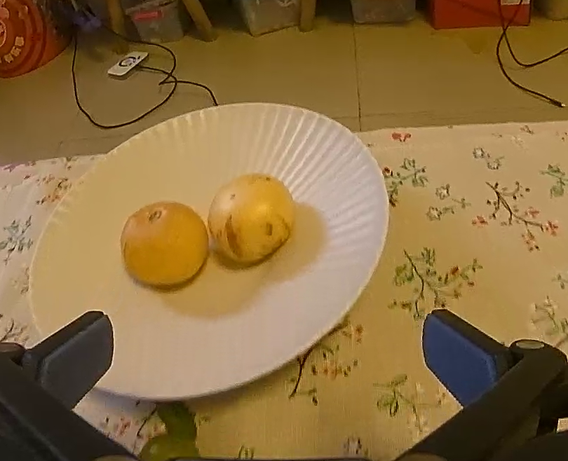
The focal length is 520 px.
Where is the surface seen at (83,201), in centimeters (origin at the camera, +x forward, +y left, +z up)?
(32.5, 13.2, 1.8)

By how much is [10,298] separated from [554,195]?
1.198 feet

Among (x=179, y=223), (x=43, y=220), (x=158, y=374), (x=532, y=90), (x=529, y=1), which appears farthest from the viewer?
(x=529, y=1)

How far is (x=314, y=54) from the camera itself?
3.376 ft

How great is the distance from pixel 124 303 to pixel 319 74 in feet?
2.604

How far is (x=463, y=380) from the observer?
11.1 centimetres

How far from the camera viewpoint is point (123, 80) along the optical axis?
107.8cm

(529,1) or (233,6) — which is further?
(233,6)

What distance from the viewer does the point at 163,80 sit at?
1.048 meters

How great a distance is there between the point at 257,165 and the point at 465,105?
653 millimetres

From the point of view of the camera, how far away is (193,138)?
0.349 metres

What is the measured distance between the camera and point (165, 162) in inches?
13.60

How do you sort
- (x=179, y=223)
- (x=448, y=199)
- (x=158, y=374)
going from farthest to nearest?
(x=448, y=199) > (x=179, y=223) > (x=158, y=374)

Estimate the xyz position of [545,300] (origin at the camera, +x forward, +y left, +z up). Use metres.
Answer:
(0.259, -0.143, -0.040)

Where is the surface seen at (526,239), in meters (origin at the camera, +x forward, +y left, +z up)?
(0.286, -0.144, -0.007)

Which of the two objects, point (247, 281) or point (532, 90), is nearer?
point (247, 281)

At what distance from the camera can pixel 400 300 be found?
27.7cm

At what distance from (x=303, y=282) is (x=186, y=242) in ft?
0.228

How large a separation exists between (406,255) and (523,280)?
0.229 feet

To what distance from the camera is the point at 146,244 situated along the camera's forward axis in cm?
28.2

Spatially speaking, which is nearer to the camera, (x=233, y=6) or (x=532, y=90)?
(x=532, y=90)

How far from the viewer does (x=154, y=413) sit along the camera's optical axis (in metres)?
0.262

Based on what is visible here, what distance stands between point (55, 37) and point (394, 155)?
1.174m
